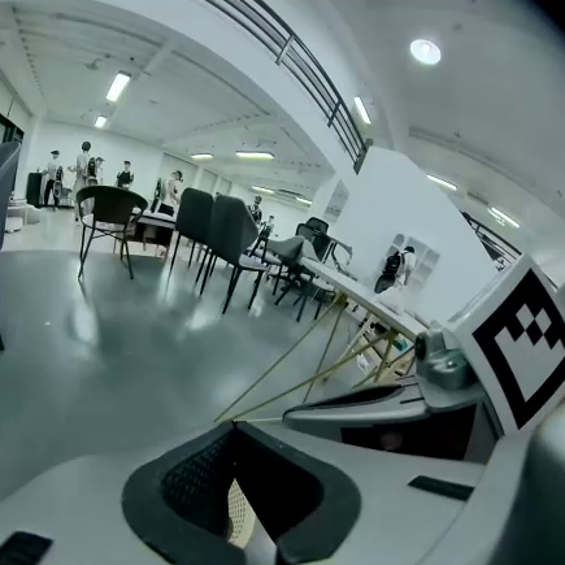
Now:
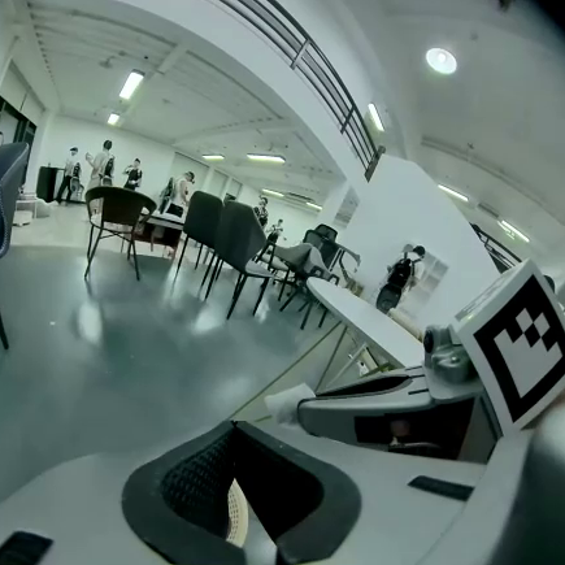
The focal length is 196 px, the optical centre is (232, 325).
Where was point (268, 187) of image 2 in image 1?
[258, 184]
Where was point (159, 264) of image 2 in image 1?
[152, 263]
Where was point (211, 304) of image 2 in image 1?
[206, 300]
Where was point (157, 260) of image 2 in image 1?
[150, 259]
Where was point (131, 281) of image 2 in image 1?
[125, 280]
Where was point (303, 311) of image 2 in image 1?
[297, 304]
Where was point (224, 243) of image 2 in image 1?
[216, 238]
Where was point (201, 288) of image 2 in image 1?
[196, 285]
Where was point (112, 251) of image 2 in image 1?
[104, 252]
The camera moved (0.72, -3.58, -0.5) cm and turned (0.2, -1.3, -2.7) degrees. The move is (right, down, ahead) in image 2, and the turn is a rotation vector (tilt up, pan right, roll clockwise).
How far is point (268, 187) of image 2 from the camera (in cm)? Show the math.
Same point in image 1: (258, 184)
Lens distortion: too large to triangulate
Depth by eye ≈ 524.1 cm
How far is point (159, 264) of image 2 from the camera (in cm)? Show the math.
Same point in image 1: (152, 263)
Lens distortion: too large to triangulate
Depth by eye ≈ 207.3 cm
